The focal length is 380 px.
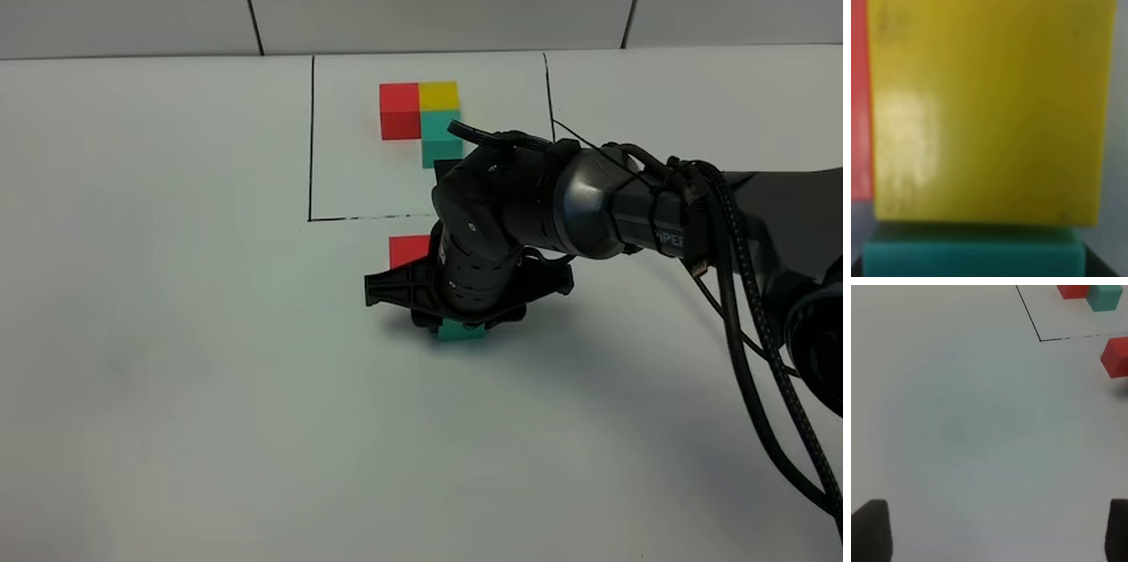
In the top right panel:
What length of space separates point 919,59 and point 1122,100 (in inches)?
2.51

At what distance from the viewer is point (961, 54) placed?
2.83 inches

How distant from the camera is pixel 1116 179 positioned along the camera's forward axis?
4.56 inches

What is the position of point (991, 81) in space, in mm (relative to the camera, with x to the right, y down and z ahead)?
(0, -11, 73)

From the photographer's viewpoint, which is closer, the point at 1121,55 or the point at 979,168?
the point at 979,168

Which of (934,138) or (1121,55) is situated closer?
(934,138)

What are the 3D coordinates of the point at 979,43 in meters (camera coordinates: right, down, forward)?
(-0.002, -0.018, 0.072)

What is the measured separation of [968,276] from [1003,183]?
21 mm

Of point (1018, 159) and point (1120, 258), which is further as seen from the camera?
point (1120, 258)

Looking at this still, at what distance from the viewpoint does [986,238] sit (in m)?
0.080

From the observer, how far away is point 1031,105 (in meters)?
0.074

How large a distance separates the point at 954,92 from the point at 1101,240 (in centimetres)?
7.2

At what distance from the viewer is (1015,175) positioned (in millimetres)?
75

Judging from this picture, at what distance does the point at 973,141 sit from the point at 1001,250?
0.076 feet

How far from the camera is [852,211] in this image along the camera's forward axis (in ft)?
0.409

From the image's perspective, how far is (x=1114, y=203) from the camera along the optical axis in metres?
0.117

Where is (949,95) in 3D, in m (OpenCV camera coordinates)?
(-0.008, -0.008, 0.073)

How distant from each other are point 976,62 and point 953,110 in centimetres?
1.0

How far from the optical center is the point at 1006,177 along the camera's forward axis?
0.247 feet

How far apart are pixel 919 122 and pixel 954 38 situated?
1.7 cm

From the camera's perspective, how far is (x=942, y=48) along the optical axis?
72 millimetres
